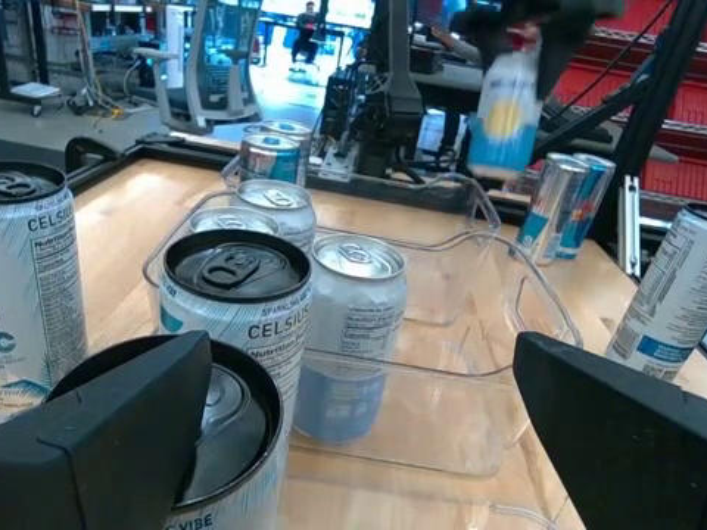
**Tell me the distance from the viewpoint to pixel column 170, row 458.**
It's 8.1 centimeters away.

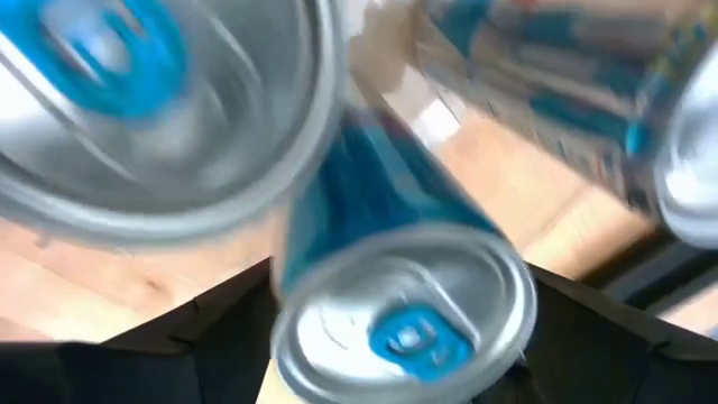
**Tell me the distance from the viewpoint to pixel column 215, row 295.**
It's 7.6 centimeters away.

